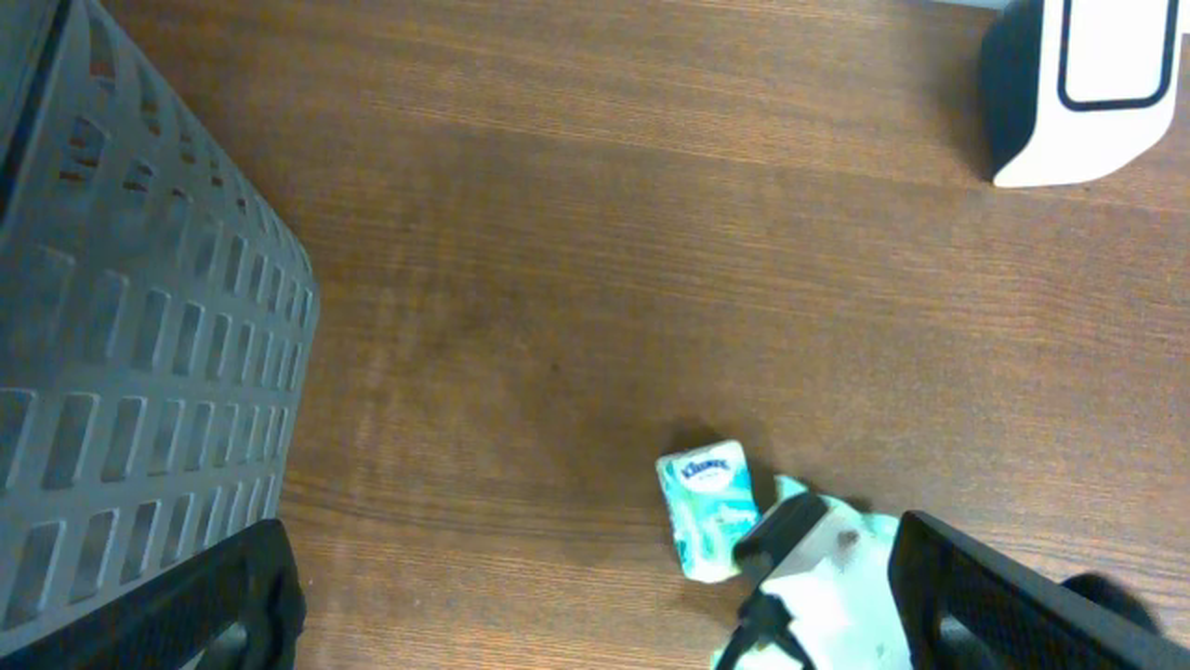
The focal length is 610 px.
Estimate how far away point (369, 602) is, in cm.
36.9
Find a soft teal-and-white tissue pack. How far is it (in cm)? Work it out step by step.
Position in the image: (703, 475)
Opposite edges: (698, 450), (728, 576)
Span in the image = √((728 - 698)² + (576 - 450)²) = 130 px
Real span ≈ 7.5 cm
Depth = focal length · real span / span in the image = 610 · 7.5 / 130 = 35.2 cm
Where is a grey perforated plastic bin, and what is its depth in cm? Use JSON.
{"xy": [158, 291], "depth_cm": 21.3}
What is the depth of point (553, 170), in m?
0.42
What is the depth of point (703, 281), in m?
0.41
